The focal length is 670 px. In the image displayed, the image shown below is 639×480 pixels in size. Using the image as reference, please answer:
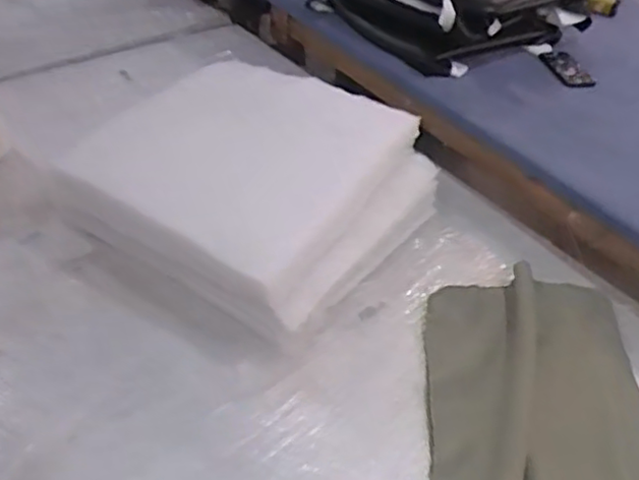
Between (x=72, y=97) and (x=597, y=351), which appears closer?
(x=597, y=351)

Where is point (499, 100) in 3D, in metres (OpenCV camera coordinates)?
(0.401, -0.313, 1.493)

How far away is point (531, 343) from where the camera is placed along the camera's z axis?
1.114m

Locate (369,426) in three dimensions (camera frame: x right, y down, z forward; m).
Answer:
(0.076, 0.281, 1.007)

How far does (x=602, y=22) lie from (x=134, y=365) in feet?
5.037

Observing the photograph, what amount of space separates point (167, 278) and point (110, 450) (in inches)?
12.16

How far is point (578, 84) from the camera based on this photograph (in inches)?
62.42

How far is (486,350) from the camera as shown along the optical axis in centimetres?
110.9

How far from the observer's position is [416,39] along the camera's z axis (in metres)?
1.591

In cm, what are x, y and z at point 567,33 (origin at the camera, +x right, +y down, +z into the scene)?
(64.8, -54.1, 174.5)

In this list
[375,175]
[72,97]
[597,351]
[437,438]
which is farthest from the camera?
[72,97]

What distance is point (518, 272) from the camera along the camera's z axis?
3.983 ft

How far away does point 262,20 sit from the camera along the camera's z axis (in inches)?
77.66

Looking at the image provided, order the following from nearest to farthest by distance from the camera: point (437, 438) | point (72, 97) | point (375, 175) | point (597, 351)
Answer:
1. point (437, 438)
2. point (597, 351)
3. point (375, 175)
4. point (72, 97)

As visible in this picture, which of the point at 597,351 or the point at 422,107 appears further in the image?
the point at 422,107

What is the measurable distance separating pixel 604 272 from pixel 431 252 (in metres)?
0.365

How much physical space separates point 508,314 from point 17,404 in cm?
79.7

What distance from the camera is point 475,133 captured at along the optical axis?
4.923ft

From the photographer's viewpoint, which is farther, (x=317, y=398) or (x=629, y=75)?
(x=629, y=75)

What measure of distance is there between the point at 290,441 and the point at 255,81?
2.434ft

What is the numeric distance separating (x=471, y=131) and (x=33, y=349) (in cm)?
100.1

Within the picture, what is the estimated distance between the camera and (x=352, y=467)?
3.129 feet

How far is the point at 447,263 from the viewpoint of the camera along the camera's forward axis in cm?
127.6
